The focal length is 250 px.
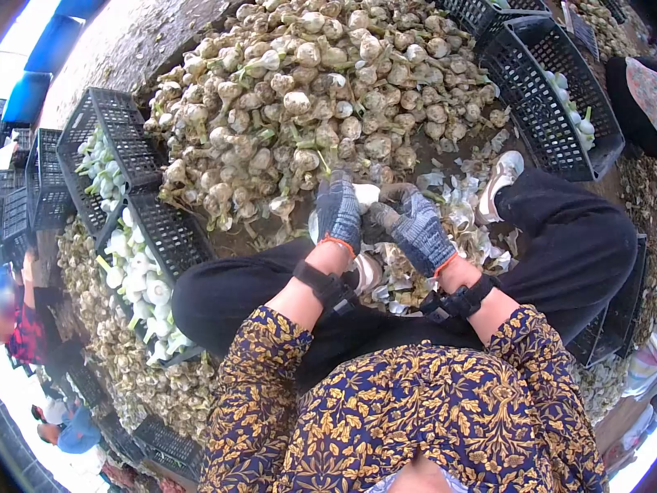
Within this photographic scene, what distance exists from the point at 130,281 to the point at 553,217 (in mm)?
938

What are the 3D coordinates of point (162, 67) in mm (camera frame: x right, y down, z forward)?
(-591, -634, 578)

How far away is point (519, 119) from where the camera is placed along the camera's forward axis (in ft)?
1.642

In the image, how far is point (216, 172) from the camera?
59.5 centimetres

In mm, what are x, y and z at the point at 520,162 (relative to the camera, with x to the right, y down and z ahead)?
(526, -232, 517)

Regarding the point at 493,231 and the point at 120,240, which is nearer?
the point at 120,240

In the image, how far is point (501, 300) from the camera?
243mm

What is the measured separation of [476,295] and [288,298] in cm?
22.1

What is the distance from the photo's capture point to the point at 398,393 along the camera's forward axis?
0.193 metres

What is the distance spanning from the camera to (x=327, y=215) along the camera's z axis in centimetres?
30.8

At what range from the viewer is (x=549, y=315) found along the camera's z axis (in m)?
0.231

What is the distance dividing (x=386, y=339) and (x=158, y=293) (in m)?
0.530

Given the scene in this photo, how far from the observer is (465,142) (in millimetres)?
559

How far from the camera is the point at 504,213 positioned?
465 mm

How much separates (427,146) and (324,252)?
46.7 centimetres

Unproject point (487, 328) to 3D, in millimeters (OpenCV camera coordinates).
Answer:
(189, 98, 246)

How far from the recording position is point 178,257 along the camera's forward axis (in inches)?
22.55

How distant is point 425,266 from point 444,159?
1.398 ft

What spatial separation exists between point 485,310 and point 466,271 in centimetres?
5.3
